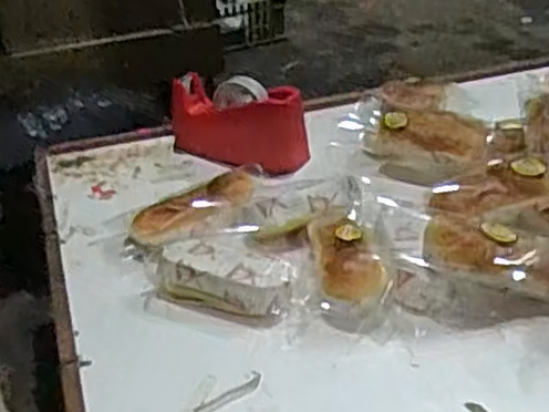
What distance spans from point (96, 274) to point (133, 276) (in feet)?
0.15

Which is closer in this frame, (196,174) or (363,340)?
(363,340)

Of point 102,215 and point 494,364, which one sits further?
point 102,215

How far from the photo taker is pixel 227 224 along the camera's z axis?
34.58 inches

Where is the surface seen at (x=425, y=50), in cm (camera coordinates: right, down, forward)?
(44.3, -45.6, 221.1)

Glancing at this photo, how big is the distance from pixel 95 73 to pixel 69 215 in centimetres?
84.1

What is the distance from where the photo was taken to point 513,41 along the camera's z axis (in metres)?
2.18

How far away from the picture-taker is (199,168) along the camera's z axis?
1087mm

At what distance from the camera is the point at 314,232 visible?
82.8 cm

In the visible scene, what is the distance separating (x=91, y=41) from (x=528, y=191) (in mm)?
1150

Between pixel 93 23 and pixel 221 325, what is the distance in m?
1.11

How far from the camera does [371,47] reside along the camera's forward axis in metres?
2.27

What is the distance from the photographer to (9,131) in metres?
1.28

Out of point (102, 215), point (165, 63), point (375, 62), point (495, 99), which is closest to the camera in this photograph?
point (102, 215)

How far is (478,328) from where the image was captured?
0.71 meters

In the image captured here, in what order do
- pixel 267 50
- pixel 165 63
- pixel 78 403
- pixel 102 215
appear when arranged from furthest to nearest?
pixel 267 50
pixel 165 63
pixel 102 215
pixel 78 403

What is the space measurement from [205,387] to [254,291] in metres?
0.11

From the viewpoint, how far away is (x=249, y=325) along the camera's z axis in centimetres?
73.3

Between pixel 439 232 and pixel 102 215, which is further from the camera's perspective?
pixel 102 215

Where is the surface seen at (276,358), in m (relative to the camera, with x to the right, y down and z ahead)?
(0.001, 0.139, 0.690)

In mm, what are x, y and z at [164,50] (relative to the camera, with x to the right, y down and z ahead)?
(-255, -360, 1742)

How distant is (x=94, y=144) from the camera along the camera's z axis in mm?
1140

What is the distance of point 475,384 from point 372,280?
0.463 feet
